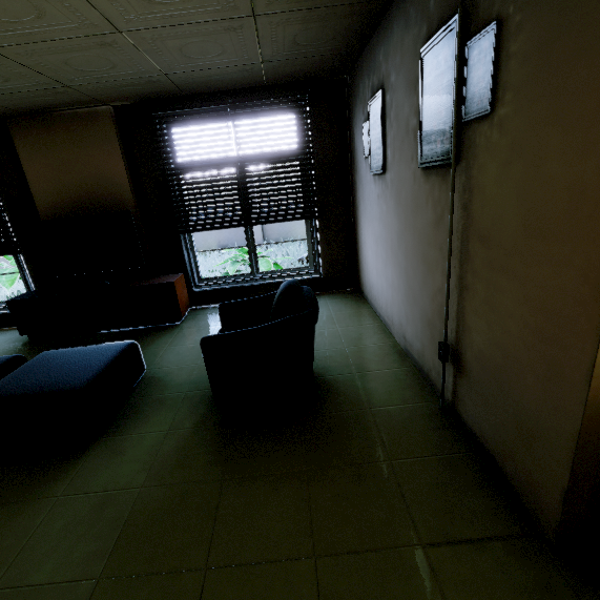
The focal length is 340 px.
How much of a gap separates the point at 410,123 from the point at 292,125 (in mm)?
2331

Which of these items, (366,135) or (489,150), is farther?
(366,135)

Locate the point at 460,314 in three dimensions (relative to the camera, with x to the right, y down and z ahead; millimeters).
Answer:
(970, 91, 2056)

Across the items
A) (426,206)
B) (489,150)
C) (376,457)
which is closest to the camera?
(489,150)

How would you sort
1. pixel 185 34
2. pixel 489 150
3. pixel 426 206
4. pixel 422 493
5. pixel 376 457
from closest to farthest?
1. pixel 489 150
2. pixel 422 493
3. pixel 376 457
4. pixel 426 206
5. pixel 185 34

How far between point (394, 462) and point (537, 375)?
95cm

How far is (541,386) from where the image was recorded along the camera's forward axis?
1426 mm

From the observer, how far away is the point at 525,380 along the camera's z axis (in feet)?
5.00

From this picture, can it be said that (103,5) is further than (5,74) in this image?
No

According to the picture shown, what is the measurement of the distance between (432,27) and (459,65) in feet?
1.76

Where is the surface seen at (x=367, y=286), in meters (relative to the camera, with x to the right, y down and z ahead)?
(0.90, -0.18, 4.55)

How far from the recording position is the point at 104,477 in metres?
2.08

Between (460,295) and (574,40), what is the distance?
4.01 ft

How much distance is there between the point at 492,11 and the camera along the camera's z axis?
150cm

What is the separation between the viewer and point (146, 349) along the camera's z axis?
3.87m

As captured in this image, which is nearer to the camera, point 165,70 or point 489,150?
point 489,150

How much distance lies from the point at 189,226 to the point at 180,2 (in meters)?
2.79

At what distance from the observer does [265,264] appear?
22.3 ft

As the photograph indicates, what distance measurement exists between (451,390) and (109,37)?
11.8 feet

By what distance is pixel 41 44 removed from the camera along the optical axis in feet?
8.34

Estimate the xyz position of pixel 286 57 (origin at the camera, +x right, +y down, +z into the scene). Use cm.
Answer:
(-14, -242, 341)

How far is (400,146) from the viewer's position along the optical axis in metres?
2.75

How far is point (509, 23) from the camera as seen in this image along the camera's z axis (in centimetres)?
140
